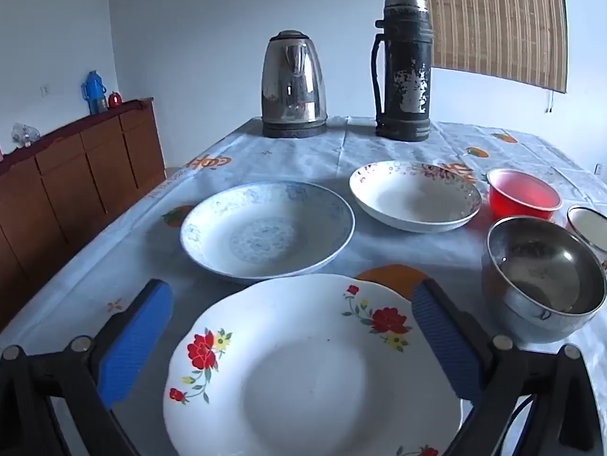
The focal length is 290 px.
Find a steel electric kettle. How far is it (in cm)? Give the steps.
Position in the image: (294, 90)
Opposite edges: (261, 85), (324, 83)
Size in pixels = √((324 - 261)² + (85 - 83)²) = 63 px
Actual size ≈ 14.7 cm
Distance = focal length × actual size / size in pixels = 290 × 14.7 / 63 = 67.7 cm
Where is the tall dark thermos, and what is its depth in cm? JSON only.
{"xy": [403, 69], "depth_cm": 53.5}
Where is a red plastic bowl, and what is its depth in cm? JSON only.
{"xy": [522, 194], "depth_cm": 31.2}
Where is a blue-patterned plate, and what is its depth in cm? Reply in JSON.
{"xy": [265, 234], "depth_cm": 31.4}
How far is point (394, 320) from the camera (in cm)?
18.2
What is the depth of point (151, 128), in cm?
226.1
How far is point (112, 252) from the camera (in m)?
0.298
